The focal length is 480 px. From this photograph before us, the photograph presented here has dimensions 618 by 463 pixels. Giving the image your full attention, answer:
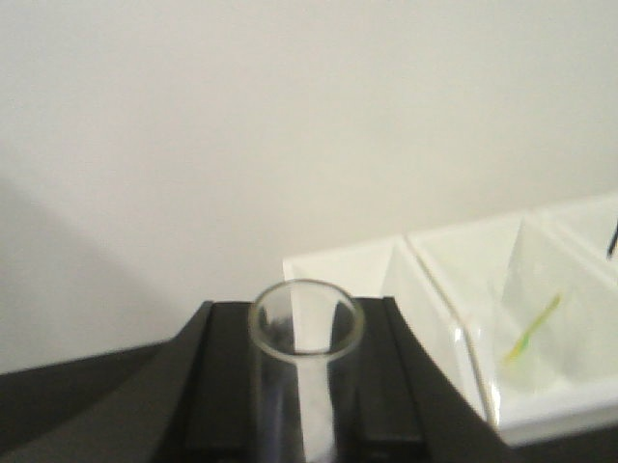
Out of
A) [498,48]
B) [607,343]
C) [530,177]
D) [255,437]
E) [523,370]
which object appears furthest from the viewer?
[530,177]

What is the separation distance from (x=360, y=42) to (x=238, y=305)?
1.677ft

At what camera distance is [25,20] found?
1.727 ft

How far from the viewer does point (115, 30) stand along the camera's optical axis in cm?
53.7

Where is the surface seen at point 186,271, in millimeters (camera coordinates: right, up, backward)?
(-157, -83, -654)

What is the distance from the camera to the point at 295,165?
24.02 inches

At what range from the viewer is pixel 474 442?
0.069m

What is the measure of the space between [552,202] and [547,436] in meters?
0.334

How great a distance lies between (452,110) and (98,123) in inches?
17.31

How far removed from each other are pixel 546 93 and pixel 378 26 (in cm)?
23.4

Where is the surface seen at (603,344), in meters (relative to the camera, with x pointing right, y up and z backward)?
(0.283, -0.124, -0.442)

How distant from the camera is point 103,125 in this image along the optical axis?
576 mm

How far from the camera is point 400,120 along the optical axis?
598mm

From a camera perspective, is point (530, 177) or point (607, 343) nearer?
point (607, 343)

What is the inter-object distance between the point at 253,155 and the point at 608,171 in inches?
18.94

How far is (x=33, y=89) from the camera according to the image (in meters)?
0.554

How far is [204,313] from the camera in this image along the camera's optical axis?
0.106 meters

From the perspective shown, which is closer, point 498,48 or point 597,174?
point 498,48

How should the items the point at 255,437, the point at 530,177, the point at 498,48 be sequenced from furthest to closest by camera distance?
the point at 530,177 > the point at 498,48 > the point at 255,437

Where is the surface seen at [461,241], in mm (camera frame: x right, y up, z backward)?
(201, -37, -589)

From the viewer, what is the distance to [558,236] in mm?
528

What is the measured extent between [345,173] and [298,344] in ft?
1.772
